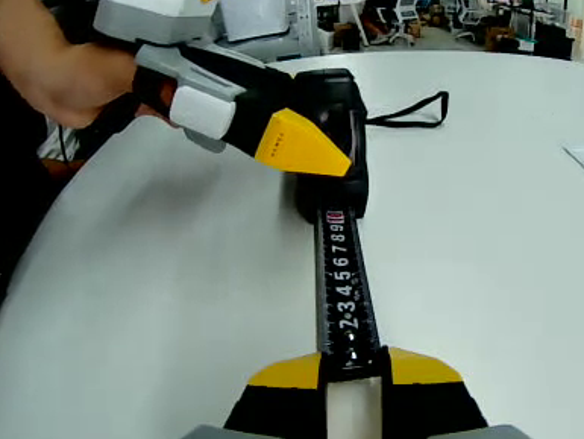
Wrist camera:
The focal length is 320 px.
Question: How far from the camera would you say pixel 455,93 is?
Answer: 13.7 inches.

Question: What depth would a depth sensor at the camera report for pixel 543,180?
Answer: 7.6 inches.

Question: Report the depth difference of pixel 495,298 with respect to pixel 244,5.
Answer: -36.9 inches.

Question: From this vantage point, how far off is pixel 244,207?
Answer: 9.2 inches.

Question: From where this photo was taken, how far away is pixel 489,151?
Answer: 9.3 inches.

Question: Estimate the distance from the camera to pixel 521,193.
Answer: 7.4 inches.

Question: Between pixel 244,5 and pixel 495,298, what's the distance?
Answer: 52.3 inches.

